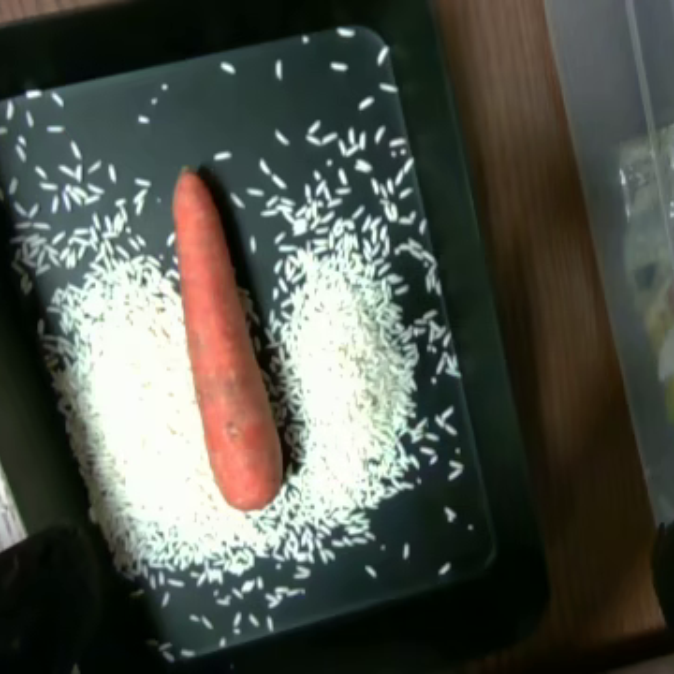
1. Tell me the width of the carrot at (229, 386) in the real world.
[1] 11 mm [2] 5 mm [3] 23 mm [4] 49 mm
3
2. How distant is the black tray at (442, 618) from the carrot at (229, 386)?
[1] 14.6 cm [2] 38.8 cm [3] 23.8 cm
1
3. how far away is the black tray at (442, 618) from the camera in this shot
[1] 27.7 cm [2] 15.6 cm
1
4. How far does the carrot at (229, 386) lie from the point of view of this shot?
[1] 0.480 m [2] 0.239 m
2
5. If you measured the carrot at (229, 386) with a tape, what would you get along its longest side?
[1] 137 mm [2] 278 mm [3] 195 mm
1
